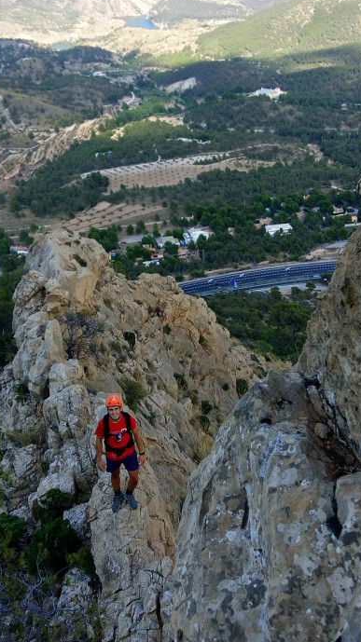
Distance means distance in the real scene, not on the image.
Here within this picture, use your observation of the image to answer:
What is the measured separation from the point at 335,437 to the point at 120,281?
18.8 m

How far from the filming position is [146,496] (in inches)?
406

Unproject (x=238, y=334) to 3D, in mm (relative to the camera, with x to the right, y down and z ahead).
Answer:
(4093, 985, 39095)

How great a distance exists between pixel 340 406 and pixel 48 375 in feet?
29.9

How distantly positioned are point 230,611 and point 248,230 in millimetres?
67674

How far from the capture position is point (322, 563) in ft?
15.3

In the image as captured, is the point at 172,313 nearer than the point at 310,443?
No

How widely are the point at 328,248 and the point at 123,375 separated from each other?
187ft

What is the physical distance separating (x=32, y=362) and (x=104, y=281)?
359 inches

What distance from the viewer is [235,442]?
6.19 metres

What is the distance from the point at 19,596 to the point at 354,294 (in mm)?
6288

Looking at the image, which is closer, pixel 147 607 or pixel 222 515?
pixel 222 515

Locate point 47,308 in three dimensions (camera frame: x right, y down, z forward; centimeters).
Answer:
(-422, -39, 1697)

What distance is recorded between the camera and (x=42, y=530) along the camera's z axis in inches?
377

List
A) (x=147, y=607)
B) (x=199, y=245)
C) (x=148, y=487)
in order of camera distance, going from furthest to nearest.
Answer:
1. (x=199, y=245)
2. (x=148, y=487)
3. (x=147, y=607)

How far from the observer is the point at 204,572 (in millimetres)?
5552

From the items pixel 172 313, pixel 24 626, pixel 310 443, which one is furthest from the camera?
pixel 172 313

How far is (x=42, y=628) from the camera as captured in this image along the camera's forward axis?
6.92 m

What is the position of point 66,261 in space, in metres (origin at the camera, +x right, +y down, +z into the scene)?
(-4.46, -2.34, 21.04)

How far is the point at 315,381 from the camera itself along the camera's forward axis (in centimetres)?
642

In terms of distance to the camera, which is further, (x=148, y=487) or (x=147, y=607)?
(x=148, y=487)

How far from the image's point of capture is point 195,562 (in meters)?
5.71

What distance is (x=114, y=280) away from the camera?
23.5 metres
